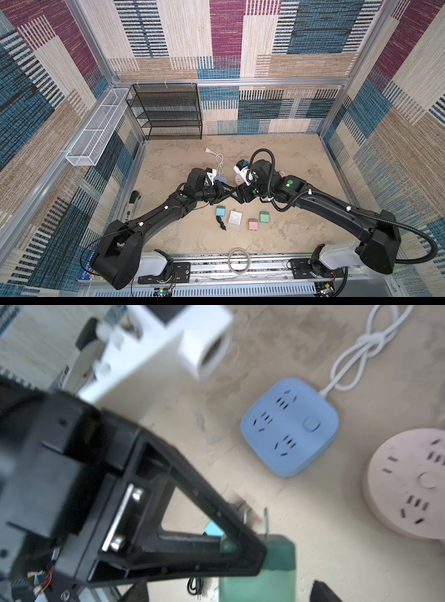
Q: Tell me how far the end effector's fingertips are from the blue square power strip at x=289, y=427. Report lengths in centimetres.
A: 21.3 centimeters
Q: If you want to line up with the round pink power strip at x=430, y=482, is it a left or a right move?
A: right
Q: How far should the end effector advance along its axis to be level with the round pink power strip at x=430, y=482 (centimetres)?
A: 12.5 centimeters
